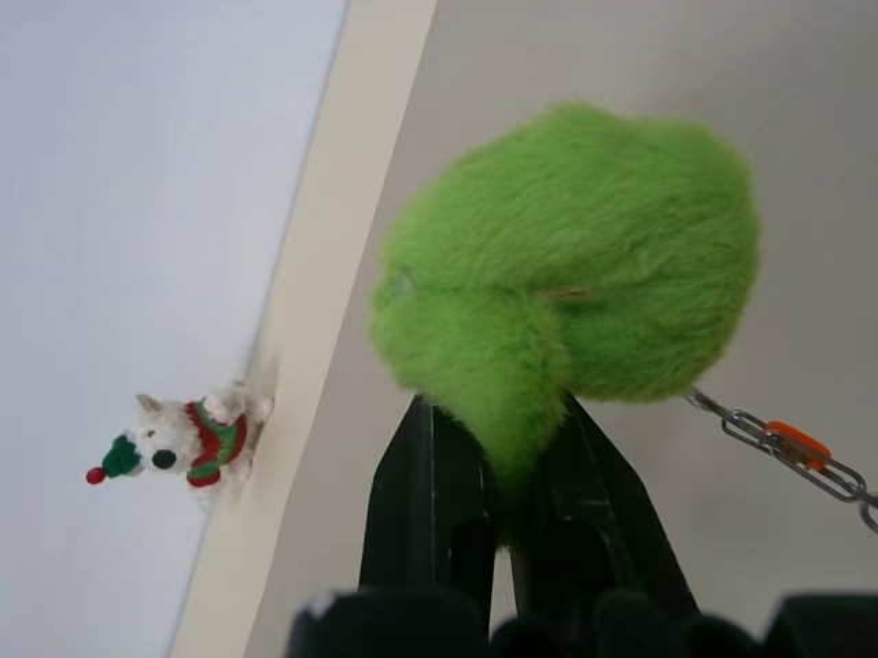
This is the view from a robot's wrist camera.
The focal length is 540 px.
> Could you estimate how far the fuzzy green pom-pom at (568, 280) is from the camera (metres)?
0.070 metres
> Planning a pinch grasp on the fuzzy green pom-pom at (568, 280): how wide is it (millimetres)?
55 millimetres
